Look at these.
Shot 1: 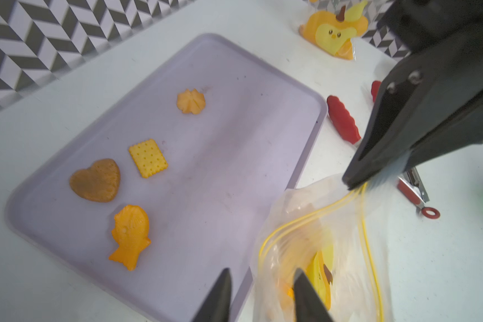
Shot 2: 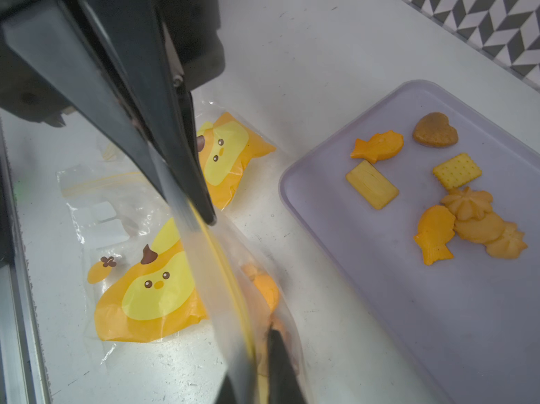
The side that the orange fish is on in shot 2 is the right.
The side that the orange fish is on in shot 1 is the left.
